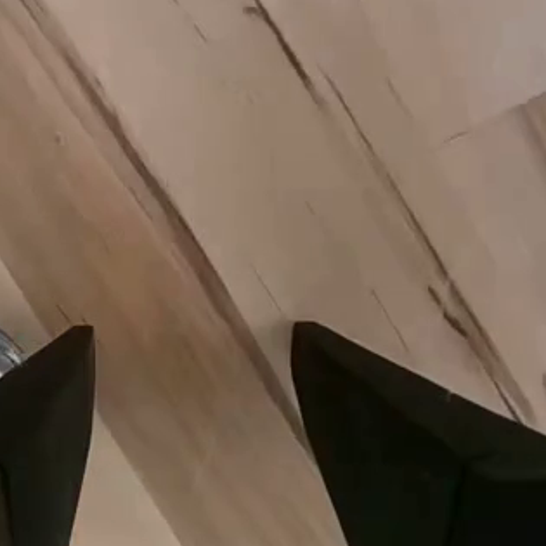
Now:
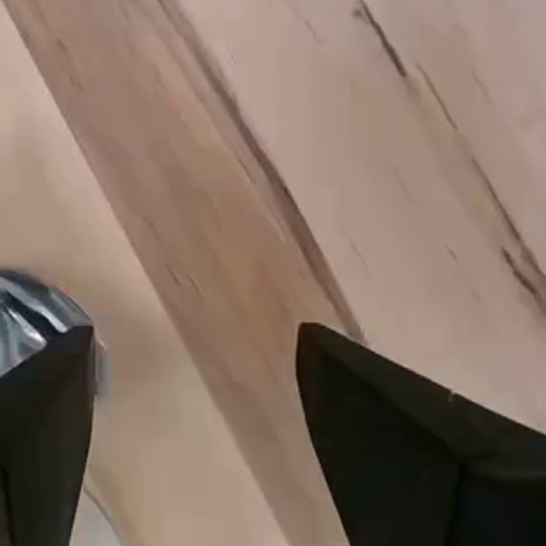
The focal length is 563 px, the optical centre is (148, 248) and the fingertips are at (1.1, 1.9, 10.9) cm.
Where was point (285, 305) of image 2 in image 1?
[190, 346]
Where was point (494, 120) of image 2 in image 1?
[414, 137]
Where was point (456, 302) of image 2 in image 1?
[379, 344]
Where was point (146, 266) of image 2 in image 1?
[35, 307]
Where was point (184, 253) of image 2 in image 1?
[75, 291]
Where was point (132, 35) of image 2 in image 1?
out of view
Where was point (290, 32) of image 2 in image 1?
[174, 33]
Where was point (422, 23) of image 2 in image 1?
[326, 20]
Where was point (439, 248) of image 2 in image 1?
[356, 283]
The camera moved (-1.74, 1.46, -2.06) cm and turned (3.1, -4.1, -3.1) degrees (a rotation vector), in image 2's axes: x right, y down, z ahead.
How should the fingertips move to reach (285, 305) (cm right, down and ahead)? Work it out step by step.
Match in image 1: (190, 346)
Lens distortion: small
Corrected for the turn = (190, 346) rotated by (-3.1, 4.1, 3.1) degrees = (225, 382)
Parallax in y = 382 − 305 = 77 px
Pixels from centre = 382 − 248 = 134 px
Depth = (focal length × move down − pixels from centre × move ahead) / parallax = (563 × 1.46 − 134 × (-2.06)) / 77 = (821.98 − (-276.04)) / 77 = 1098.02 / 77 = 14.3 cm
Right of the camera = (x − centre x) × depth / focal length = (285 − 148) × 14.3 / 563 = 3.5 cm
Down from the camera = (y − centre y) × depth / focal length = (305 − 248) × 14.3 / 563 = 1.4 cm
From the fingertips = (right, down, depth) − fingertips = (3.5, 1.4, 14.3) − (1.1, 1.9, 10.9) = (2.4, -0.5, 3.4) cm
Between the fingers? no
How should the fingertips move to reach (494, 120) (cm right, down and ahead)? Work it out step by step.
Match in image 1: (414, 137)
Lens distortion: small
Corrected for the turn = (414, 137) rotated by (-3.1, 4.1, 3.1) degrees = (468, 181)
Parallax in y = 181 − 120 = 61 px
Pixels from centre = 181 − 248 = -67 px
Depth = (focal length × move down − pixels from centre × move ahead) / parallax = (563 × 1.46 − (-67) × (-2.06)) / 61 = (821.98 − 138.02) / 61 = 683.96 / 61 = 11.2 cm
Right of the camera = (x − centre x) × depth / focal length = (494 − 148) × 11.2 / 563 = 6.9 cm
Down from the camera = (y − centre y) × depth / focal length = (120 − 248) × 11.2 / 563 = -2.5 cm
From the fingertips = (right, down, depth) − fingertips = (6.9, -2.5, 11.2) − (1.1, 1.9, 10.9) = (5.8, -4.4, 0.3) cm
Between the fingers? no
